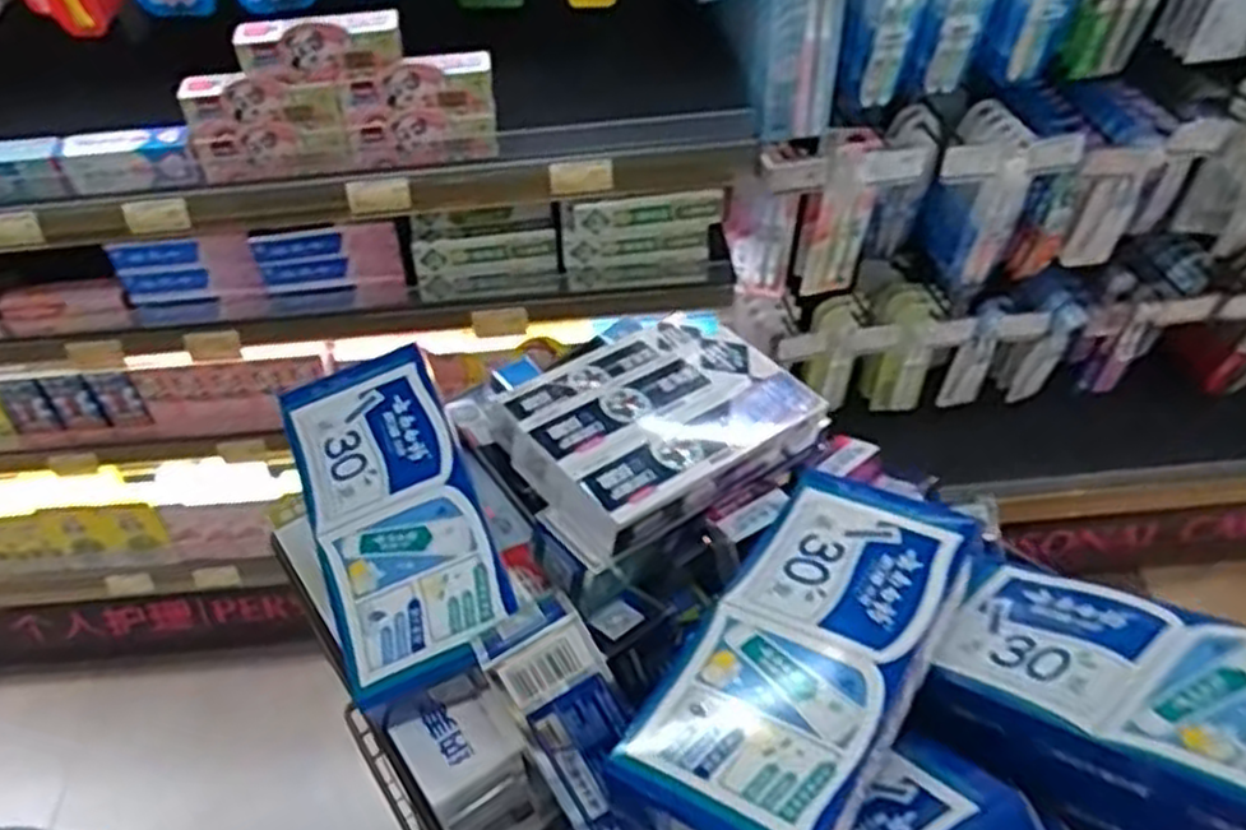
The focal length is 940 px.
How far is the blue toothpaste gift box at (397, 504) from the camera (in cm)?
59.3
